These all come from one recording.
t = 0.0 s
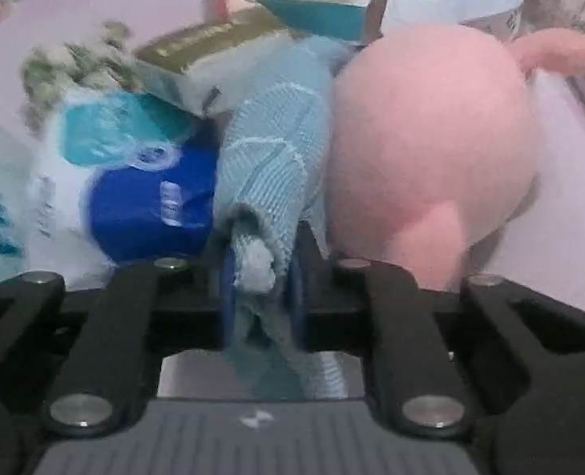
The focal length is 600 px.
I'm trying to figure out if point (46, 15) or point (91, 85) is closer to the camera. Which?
point (91, 85)
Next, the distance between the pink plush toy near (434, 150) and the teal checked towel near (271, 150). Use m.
0.051
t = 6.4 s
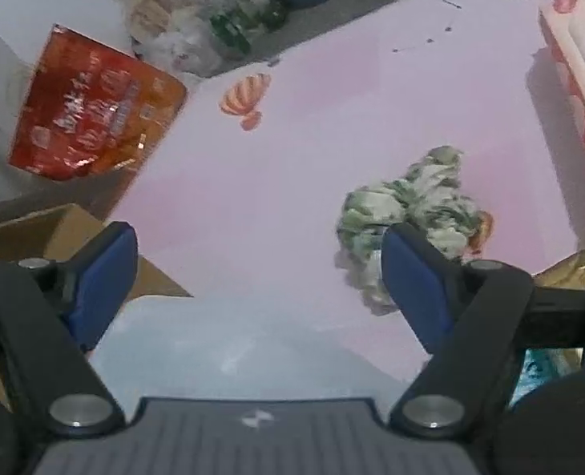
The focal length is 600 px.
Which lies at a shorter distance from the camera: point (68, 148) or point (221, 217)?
point (221, 217)
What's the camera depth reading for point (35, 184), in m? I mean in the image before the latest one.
0.230
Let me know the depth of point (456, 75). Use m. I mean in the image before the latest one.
0.171
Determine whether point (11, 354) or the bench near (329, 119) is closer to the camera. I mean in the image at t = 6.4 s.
point (11, 354)
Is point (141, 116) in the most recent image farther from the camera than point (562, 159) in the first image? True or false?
true
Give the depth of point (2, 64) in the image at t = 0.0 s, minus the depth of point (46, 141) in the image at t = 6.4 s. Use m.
-1.013
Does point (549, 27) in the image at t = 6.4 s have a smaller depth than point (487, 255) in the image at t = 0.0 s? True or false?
false
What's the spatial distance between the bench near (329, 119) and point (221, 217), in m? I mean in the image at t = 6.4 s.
0.127
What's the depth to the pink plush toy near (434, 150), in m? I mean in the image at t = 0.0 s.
0.166
